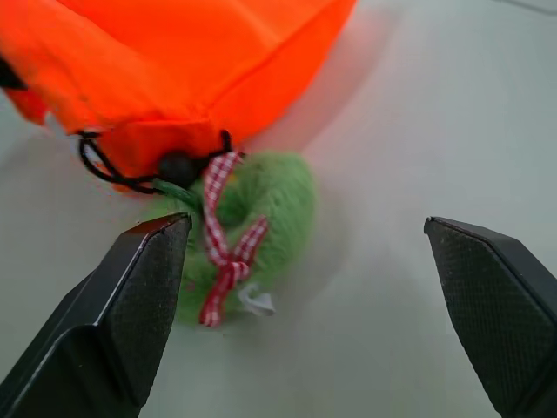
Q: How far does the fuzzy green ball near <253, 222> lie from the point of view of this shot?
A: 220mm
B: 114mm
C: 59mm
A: B
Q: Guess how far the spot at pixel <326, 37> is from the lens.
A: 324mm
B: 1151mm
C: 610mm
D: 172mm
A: D
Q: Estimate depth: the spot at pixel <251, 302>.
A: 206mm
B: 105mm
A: B
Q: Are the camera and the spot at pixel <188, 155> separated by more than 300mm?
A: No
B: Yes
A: A
